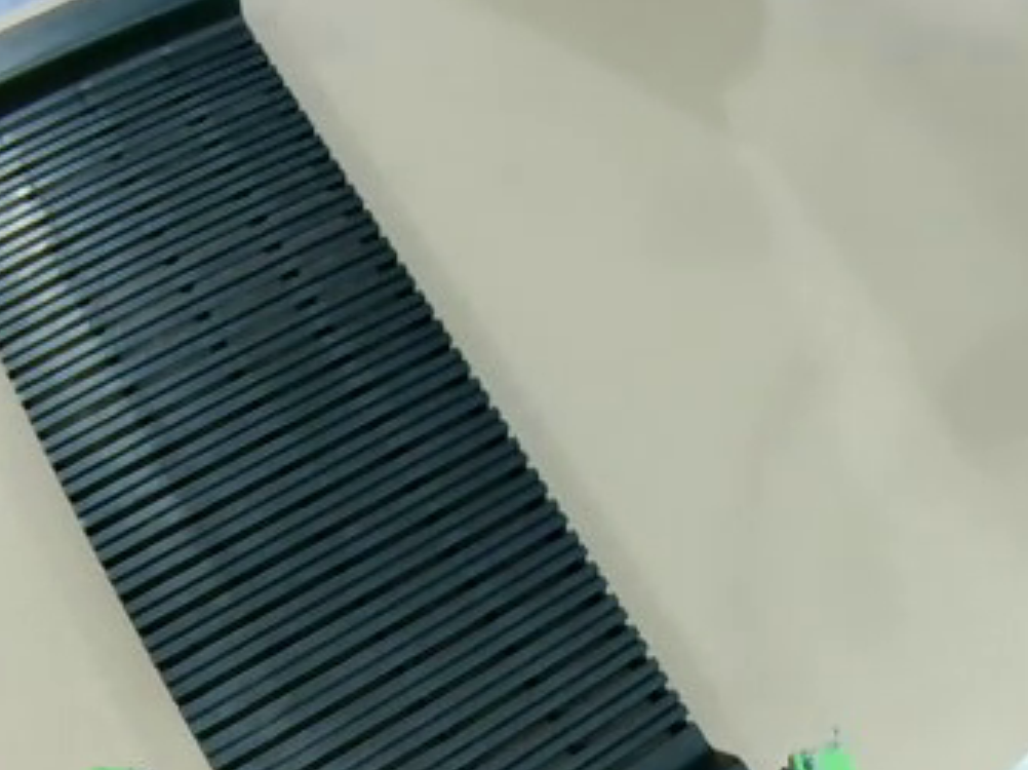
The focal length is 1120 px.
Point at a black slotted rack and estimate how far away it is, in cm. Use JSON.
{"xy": [457, 753], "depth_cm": 43.2}
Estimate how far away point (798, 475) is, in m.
0.518
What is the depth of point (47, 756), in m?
0.424
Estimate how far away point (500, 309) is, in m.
0.520
